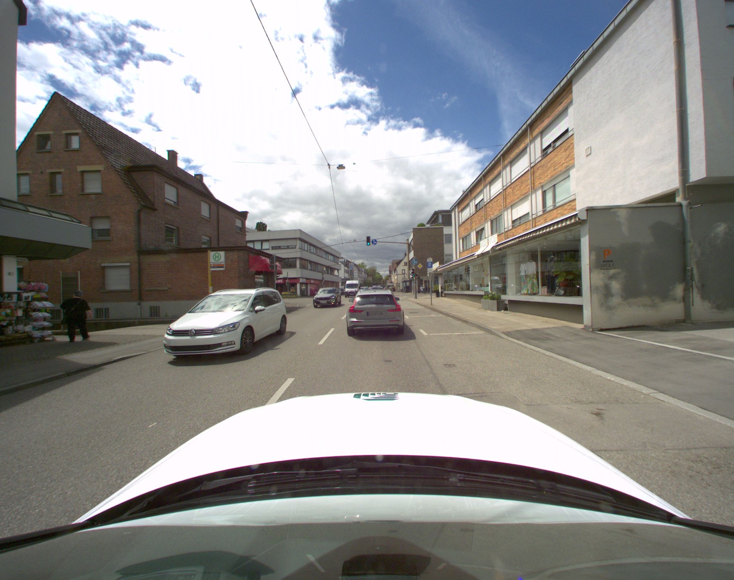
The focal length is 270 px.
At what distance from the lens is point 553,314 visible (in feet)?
32.4

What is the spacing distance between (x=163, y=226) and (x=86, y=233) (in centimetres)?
1144

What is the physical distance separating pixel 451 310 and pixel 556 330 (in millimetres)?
7190

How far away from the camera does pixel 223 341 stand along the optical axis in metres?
6.46

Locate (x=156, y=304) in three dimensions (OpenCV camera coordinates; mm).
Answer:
(-13526, 1008, 17218)

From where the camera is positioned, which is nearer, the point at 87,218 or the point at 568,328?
the point at 568,328

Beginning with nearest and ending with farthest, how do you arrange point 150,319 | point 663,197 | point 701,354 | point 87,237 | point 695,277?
1. point 701,354
2. point 695,277
3. point 663,197
4. point 87,237
5. point 150,319

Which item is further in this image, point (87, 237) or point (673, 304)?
point (87, 237)

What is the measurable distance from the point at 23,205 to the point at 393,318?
11.1 metres

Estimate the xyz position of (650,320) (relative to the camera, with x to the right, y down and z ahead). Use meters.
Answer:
(7.73, 0.87, 7.62)

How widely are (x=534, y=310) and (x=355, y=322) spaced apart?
25.2ft

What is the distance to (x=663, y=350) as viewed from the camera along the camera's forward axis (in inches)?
213

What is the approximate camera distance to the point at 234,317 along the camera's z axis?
6839 mm

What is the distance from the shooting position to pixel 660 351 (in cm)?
538

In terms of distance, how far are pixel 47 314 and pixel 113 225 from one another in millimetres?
11758

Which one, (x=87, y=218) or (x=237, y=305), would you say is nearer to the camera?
(x=237, y=305)

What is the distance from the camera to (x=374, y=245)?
95.0 ft

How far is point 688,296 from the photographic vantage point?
759cm

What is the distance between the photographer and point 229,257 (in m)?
17.1

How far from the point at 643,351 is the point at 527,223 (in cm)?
1184

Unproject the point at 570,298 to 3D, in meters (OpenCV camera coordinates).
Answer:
(6.17, 0.31, 8.56)

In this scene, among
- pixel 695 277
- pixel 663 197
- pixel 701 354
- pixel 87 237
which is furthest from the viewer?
pixel 87 237

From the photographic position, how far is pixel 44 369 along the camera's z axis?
5679mm
